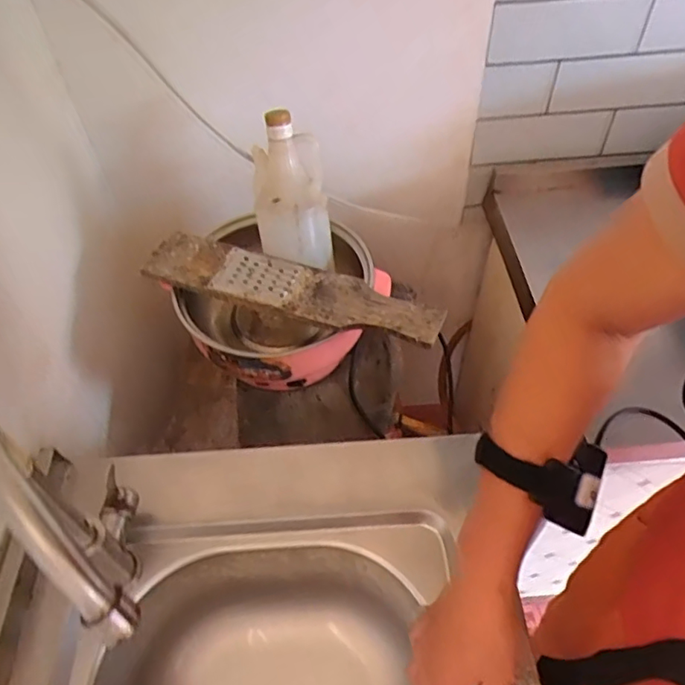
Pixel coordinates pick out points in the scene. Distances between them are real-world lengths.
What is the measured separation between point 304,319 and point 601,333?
1.087 feet

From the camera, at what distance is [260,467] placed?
58.5cm

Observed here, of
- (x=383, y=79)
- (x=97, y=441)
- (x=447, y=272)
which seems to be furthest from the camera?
(x=447, y=272)

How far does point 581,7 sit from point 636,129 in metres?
0.221

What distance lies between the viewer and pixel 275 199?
653 millimetres

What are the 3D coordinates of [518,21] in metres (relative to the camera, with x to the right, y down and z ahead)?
(0.216, -0.395, 0.701)

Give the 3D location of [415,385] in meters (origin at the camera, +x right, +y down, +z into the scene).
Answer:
(0.170, 0.100, 1.336)

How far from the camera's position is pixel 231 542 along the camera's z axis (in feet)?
1.842

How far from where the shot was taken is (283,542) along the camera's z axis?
562mm

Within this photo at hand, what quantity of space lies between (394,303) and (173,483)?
300 millimetres

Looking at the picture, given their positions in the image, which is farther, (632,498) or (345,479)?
(632,498)

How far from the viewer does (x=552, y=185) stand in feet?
2.834

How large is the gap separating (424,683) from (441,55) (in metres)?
0.742

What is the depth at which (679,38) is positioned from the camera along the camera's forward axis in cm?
75.2

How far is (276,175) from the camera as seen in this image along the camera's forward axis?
66.9cm

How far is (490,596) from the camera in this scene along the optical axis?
42.1cm

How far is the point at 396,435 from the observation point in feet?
2.798

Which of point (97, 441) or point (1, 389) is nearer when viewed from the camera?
point (1, 389)

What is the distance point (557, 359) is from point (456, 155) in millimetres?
532

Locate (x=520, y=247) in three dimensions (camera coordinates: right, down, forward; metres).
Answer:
(0.274, -0.147, 0.881)

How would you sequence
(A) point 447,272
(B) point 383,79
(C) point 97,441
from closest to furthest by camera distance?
(C) point 97,441 → (B) point 383,79 → (A) point 447,272

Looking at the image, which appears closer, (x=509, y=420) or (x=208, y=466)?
(x=509, y=420)
